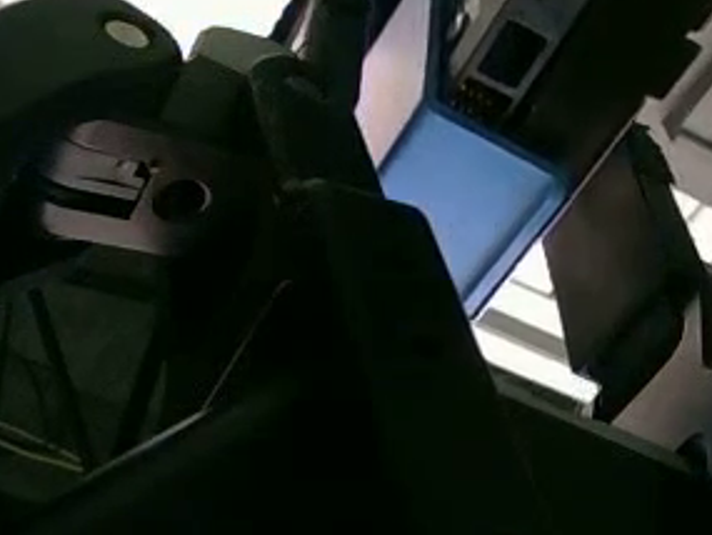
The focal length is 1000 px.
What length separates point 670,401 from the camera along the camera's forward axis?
0.11m

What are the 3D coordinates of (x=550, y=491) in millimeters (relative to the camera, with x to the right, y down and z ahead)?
(16, 19, 85)

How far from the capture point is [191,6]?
0.28 metres

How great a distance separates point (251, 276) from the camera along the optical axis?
0.10m

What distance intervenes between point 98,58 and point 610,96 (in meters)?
0.06

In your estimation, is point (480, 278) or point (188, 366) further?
point (480, 278)

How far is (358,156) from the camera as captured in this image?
0.346 ft

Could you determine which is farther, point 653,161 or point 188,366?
point 653,161

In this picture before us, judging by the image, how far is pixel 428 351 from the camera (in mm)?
80

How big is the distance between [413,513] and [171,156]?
1.90 inches

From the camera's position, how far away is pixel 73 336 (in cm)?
142.9

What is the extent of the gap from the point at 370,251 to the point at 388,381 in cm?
1.5

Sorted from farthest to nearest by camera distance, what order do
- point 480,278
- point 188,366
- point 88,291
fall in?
point 88,291 > point 480,278 > point 188,366

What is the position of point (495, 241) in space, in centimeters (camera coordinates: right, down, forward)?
(1.8, -0.4, 12.8)

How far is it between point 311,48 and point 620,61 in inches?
1.54

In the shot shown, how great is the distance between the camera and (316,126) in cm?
10.7

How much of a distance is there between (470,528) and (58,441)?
1497 mm

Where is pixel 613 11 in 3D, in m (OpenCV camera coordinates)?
(0.030, -0.030, 0.112)

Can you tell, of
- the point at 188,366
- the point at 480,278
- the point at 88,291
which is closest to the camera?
the point at 188,366

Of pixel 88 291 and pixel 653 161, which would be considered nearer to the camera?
pixel 653 161

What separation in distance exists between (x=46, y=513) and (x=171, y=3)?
235 millimetres

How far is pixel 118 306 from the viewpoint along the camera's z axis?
1404 millimetres

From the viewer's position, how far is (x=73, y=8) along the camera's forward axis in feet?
0.33
